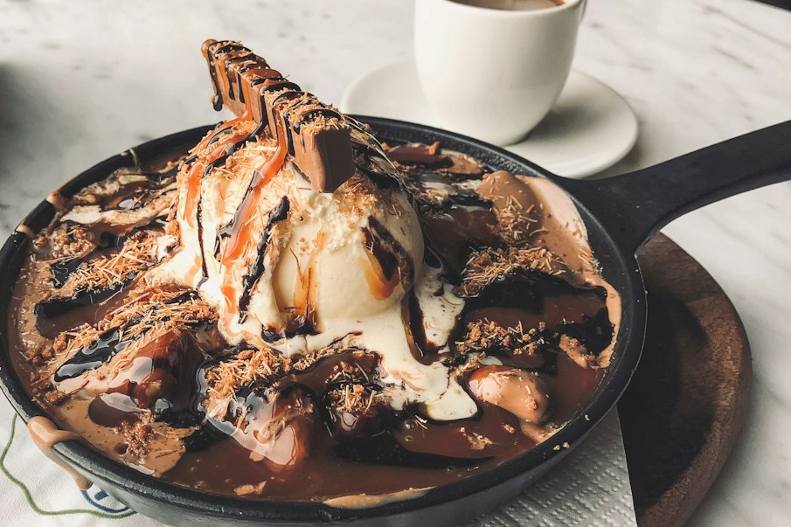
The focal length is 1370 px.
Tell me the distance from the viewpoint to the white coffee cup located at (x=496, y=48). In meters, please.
0.566 meters.
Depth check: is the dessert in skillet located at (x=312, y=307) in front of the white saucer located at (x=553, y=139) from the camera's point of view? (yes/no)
Yes.
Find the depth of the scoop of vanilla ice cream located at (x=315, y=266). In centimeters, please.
42.5 centimeters.
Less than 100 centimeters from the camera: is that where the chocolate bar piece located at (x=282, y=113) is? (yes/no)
Yes.
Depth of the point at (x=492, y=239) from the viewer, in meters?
0.458 meters.
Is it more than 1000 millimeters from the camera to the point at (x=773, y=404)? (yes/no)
No.
